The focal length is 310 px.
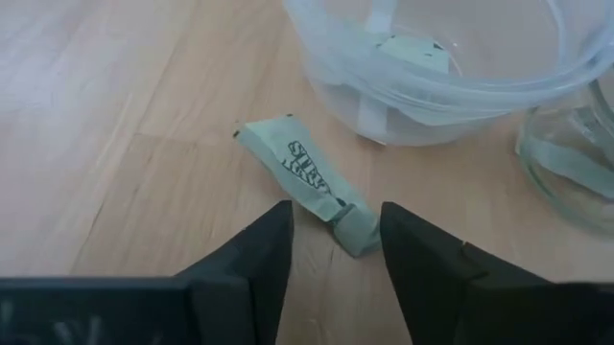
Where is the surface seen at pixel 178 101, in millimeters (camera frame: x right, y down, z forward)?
(-52, -29, 127)

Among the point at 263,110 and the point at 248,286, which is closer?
the point at 248,286

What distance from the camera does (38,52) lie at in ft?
0.437

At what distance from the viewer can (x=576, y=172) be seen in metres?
0.120

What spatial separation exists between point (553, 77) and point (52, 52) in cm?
18.3

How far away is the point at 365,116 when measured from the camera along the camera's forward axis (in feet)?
0.391

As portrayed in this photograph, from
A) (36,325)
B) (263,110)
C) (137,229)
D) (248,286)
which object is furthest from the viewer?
(263,110)

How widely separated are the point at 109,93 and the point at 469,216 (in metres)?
0.149

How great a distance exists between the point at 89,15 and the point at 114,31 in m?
0.016

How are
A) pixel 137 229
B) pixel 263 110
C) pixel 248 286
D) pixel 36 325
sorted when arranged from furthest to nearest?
pixel 263 110 → pixel 137 229 → pixel 248 286 → pixel 36 325

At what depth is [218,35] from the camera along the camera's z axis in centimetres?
14.4

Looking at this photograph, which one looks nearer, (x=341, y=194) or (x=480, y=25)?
(x=341, y=194)

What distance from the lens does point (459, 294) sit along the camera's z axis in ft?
0.202

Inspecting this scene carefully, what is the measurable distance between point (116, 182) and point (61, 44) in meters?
0.077

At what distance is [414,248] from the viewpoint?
0.264 ft

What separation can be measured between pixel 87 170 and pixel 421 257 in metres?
0.115

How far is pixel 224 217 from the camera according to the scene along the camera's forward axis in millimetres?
108

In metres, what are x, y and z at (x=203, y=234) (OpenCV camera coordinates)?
(-0.034, 0.021, 0.104)

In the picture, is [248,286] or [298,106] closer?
[248,286]

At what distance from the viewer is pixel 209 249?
0.103 m

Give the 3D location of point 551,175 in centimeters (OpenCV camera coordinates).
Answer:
(9.7, 0.1, 12.2)

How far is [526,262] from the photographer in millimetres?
108

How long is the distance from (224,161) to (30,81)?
89 millimetres
